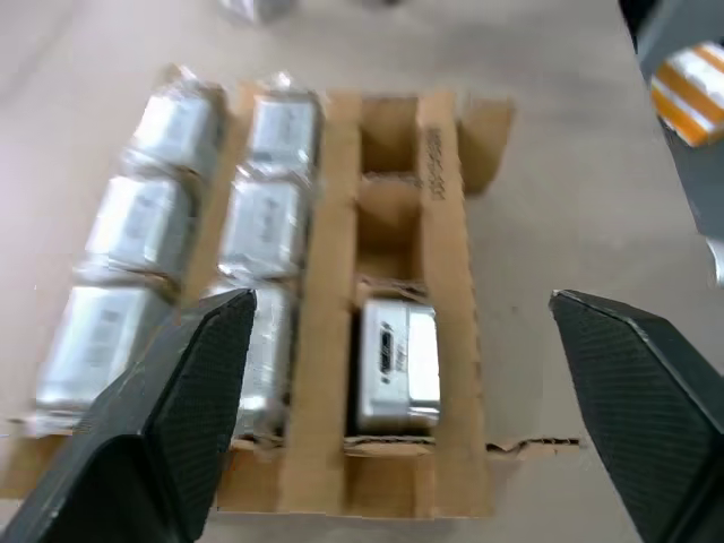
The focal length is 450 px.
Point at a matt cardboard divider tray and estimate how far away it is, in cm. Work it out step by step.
Location: (393, 234)
Opposite edges: (353, 514), (375, 98)
Size in pixels = √((375 - 353)² + (514 - 98)²) = 417 px
Real size ≈ 16.2 cm
Distance = focal length · real size / size in pixels = 450 · 16.2 / 417 = 17.5 cm
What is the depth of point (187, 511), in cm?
6.6
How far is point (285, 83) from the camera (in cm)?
18.6
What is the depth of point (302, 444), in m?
0.129
